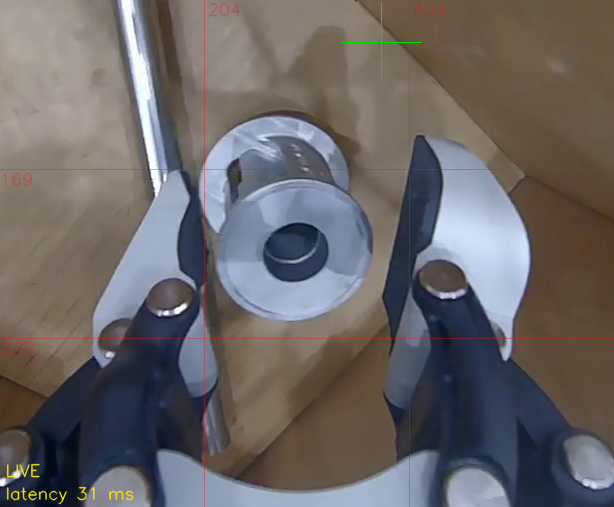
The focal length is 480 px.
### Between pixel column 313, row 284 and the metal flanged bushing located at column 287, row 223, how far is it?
0.022 m

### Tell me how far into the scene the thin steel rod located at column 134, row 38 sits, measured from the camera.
0.153 m

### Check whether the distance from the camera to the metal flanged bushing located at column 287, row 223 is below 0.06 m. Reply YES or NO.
NO

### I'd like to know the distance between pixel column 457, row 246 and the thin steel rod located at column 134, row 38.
0.127 m

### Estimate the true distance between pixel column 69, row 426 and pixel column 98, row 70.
0.131 m

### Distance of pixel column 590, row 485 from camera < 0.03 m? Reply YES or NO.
NO

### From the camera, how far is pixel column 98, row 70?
0.168 m

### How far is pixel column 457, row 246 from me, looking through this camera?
0.093 m

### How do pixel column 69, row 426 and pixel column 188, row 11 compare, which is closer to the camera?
Pixel column 69, row 426

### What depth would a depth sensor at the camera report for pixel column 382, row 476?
0.071 m

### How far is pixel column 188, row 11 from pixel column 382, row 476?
0.157 m

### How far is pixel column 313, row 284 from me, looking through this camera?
0.154 m

